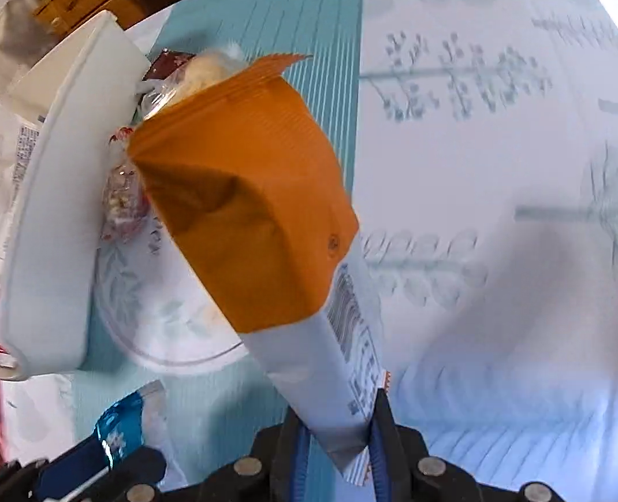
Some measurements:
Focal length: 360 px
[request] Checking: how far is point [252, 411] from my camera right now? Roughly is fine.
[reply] It's about 18 centimeters away.
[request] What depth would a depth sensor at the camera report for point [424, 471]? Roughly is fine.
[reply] Depth: 7 centimeters.
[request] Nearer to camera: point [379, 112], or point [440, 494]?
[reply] Point [440, 494] is closer.
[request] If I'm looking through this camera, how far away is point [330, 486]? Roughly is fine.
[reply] It's roughly 16 centimeters from the lens.
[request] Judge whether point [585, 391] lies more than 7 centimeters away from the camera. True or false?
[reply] true
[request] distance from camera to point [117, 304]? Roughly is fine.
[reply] Roughly 24 centimeters.
